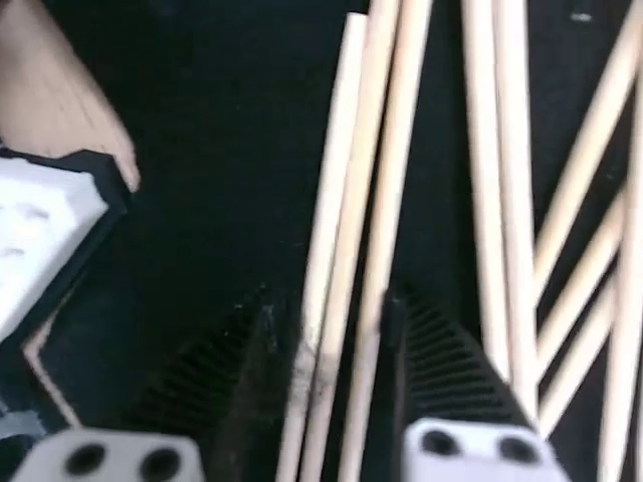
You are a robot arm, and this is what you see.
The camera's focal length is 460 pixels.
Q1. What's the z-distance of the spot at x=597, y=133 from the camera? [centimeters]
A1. 10 cm from the camera.

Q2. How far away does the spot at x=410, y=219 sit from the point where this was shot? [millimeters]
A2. Depth: 111 mm.

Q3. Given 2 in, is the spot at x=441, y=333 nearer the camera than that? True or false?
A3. False.

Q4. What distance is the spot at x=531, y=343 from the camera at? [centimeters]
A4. It's about 12 cm away.

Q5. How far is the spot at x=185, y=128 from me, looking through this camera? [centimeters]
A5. Roughly 10 cm.

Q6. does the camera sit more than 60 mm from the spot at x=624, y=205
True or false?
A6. True.

